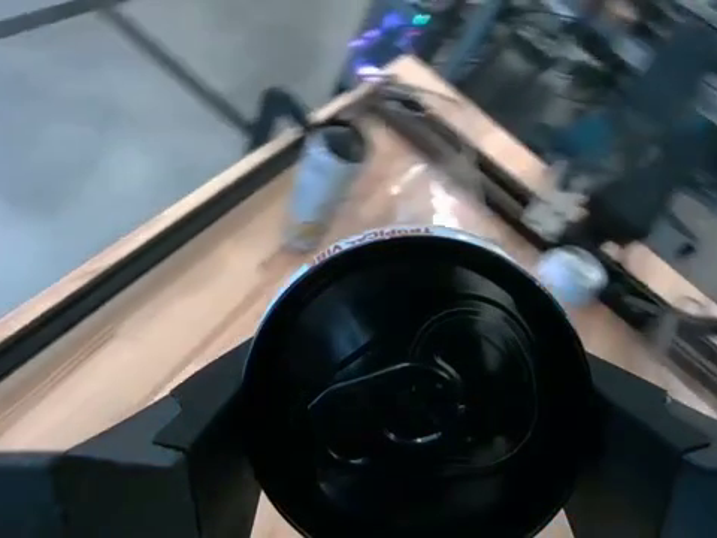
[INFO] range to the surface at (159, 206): 148.5 centimeters.
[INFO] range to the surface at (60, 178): 141.7 centimeters.
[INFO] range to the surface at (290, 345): 8.4 centimeters.
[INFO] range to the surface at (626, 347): 66.9 centimeters.
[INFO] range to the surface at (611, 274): 70.3 centimeters.
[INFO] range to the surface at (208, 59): 188.0 centimeters.
